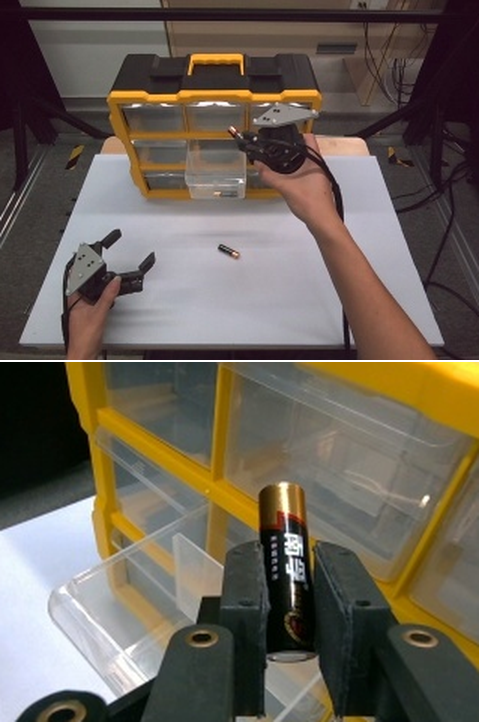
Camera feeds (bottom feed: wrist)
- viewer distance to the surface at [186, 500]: 26 centimetres.
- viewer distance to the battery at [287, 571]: 10 centimetres.
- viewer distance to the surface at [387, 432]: 15 centimetres.
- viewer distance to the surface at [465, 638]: 17 centimetres.
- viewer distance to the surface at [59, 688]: 36 centimetres.
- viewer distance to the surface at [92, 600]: 21 centimetres.
